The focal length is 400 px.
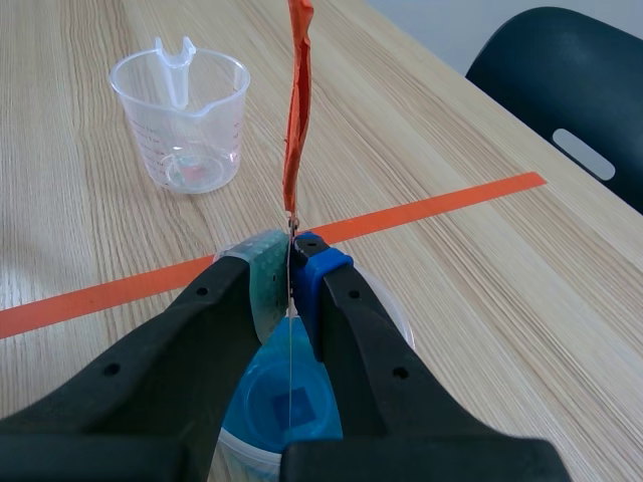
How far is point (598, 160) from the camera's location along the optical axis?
0.58 metres

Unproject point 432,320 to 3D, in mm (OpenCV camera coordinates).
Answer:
(75, 59, 284)

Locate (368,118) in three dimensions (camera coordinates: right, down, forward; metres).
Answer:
(0.045, -0.135, 0.441)

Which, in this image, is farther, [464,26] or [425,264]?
[464,26]

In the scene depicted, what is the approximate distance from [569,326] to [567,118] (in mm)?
407

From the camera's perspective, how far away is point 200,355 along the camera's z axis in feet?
0.27

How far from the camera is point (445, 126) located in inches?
17.90

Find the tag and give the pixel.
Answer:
[298, 111]

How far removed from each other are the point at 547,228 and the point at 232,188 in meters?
0.29

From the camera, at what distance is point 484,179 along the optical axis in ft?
1.31

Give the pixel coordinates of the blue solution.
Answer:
(282, 397)

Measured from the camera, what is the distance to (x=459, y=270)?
31.8cm

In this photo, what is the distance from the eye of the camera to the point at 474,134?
45.2 centimetres

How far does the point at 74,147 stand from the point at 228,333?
0.34 metres

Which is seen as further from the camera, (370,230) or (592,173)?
(592,173)

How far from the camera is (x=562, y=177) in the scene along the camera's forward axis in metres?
0.42

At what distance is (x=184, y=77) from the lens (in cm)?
30.6

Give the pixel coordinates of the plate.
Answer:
(297, 351)

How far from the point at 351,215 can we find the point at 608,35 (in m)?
0.53

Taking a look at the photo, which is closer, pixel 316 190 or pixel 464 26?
pixel 316 190
